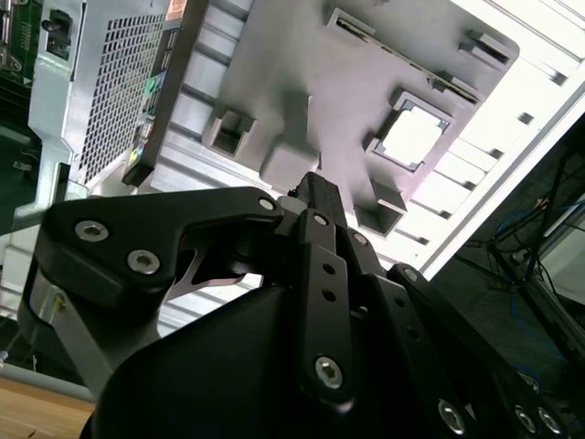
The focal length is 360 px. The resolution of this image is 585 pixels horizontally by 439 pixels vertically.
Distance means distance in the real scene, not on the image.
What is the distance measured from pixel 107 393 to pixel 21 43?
359 mm

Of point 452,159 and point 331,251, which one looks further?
point 452,159

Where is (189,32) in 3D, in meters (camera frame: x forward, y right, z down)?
(0.295, -0.083, -0.151)

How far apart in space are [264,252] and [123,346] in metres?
0.053

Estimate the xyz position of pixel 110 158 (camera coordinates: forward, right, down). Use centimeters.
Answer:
(27.4, -13.8, -4.4)

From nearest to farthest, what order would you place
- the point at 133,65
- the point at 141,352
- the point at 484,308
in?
the point at 141,352
the point at 133,65
the point at 484,308

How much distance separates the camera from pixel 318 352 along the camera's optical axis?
68 mm

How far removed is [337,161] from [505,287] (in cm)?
101.0

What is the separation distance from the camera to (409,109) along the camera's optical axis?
0.319 meters

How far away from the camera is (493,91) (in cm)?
32.4

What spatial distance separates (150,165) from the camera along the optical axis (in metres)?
0.358

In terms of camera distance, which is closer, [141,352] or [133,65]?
[141,352]

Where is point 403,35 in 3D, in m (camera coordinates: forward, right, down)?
(0.299, 0.093, -0.151)

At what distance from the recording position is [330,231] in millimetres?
123

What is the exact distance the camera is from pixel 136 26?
8.37 inches

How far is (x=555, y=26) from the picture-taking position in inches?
11.66

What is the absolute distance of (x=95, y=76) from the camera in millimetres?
189

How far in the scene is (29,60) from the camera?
30.7cm

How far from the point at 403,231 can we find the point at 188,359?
37.9 cm

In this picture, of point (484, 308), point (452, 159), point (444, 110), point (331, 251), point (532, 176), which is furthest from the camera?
point (484, 308)

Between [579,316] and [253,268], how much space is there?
6.255 ft

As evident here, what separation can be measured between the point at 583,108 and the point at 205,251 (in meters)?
0.386

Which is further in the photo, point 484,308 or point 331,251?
point 484,308
